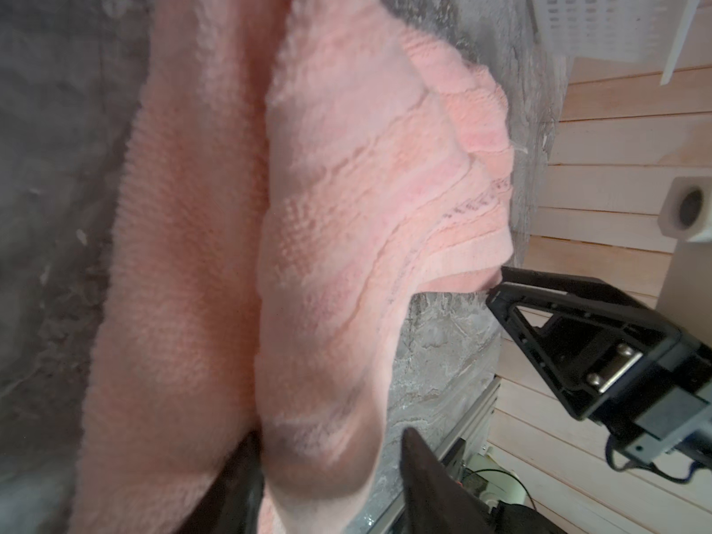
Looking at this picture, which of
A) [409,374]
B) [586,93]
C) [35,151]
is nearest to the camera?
[35,151]

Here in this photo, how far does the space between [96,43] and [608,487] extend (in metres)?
0.831

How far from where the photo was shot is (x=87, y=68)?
69mm

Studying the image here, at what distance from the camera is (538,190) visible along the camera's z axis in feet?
1.658

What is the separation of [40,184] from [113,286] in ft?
0.092

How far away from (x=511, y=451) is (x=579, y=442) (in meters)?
0.127

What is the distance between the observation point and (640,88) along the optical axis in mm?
502

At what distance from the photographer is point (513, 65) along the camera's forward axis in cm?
29.4

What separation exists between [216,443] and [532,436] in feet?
2.411

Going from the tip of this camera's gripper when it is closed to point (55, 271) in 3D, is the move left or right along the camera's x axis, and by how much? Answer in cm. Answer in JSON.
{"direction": "left", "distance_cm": 6.9}

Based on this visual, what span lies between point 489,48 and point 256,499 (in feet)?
0.997

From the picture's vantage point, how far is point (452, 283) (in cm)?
19.2

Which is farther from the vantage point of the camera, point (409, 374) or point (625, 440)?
point (409, 374)

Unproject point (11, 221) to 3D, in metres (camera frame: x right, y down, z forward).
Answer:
(-0.080, -0.010, 0.063)

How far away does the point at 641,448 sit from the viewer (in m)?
0.168

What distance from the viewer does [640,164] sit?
1.674ft

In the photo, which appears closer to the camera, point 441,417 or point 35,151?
point 35,151

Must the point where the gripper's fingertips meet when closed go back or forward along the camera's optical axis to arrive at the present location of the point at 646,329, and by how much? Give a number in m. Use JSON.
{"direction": "forward", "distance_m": 0.074}

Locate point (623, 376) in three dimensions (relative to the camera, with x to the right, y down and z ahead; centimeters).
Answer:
(14.0, 5.4, 16.9)

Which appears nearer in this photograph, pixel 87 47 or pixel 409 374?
pixel 87 47

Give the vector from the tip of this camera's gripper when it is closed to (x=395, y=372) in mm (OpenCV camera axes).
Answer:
(39, 26, 149)

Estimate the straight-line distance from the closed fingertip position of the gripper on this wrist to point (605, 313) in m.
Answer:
0.166

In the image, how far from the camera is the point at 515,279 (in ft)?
0.743

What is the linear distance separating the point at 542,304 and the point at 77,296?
21.8 cm

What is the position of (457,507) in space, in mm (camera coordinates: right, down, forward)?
(21, 47, 63)

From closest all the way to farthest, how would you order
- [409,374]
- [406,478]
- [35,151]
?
[35,151]
[406,478]
[409,374]

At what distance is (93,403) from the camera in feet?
0.259
